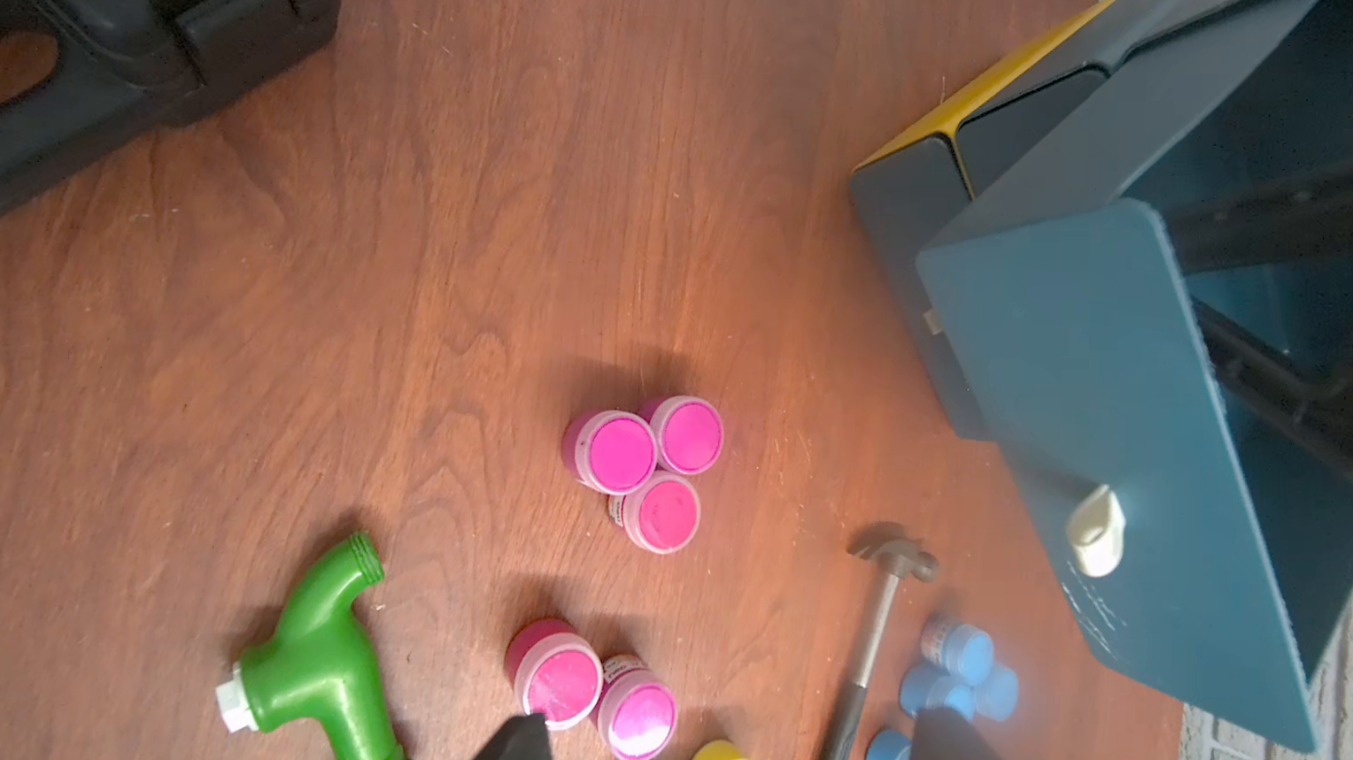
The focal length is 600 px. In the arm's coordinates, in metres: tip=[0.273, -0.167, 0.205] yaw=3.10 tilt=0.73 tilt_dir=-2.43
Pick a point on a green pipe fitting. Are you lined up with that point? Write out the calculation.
Green pipe fitting: at (303, 677)
Spot straight below the gripper: (492, 521)
Error right in the picture: about -0.065 m
Error up in the picture: about -0.040 m
Picture right, in the arm's axes = (cos(yaw), sin(yaw)) = (cos(3.10), sin(3.10)) = (-0.999, 0.042)
Picture up, in the arm's axes = (-sin(yaw), cos(yaw)) = (-0.042, -0.999)
Move = error right * picture right + error up * picture up = -0.065 * (-0.999, 0.042) + (-0.040) * (-0.042, -0.999) = (0.067, 0.037) m
Target = tip + move = (0.273, -0.167) + (0.067, 0.037) = (0.340, -0.130) m
Length of the move = sqrt(0.067^2 + 0.037^2) = 0.077 m
Lined up (within 0.02 m)? 0.077 >= 0.02, so no
